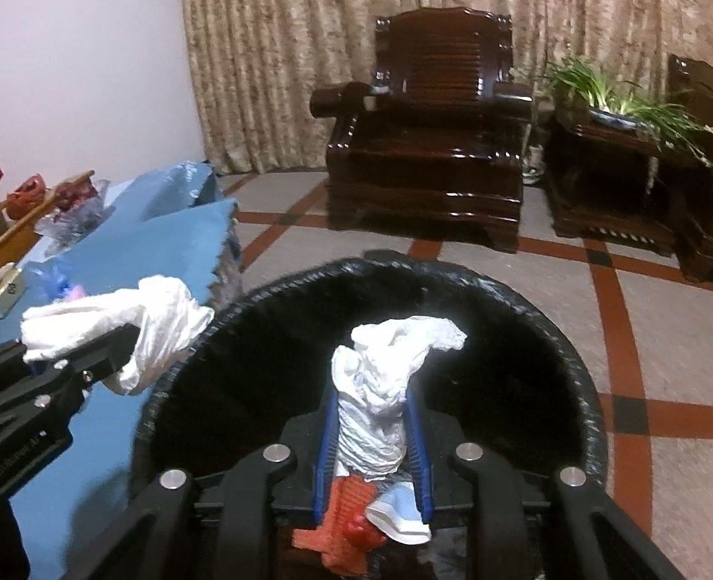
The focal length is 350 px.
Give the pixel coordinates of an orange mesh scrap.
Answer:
(340, 528)

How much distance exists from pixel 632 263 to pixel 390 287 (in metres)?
1.33

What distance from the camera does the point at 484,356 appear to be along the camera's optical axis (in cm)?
29.0

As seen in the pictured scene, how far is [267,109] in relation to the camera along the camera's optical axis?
82.94 inches

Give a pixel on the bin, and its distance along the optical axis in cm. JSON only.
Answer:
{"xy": [566, 365], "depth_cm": 21.0}

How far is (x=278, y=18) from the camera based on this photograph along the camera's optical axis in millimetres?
1671

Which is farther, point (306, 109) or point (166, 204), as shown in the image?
point (306, 109)

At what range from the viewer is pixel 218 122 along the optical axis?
228.9 centimetres

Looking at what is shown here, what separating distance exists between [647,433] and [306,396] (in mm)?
832

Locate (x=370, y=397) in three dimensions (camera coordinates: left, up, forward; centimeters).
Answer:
(-0.4, -3.6, 11.0)

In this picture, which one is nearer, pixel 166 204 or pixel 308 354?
pixel 308 354

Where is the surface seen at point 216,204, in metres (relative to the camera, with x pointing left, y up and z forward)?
(0.255, 0.155, 0.576)

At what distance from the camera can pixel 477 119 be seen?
1453 mm

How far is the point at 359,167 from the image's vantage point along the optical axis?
1.28 meters

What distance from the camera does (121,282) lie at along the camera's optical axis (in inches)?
17.63

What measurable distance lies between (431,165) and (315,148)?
1.28 metres

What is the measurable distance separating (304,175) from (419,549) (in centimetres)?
220.3

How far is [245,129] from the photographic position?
2250mm
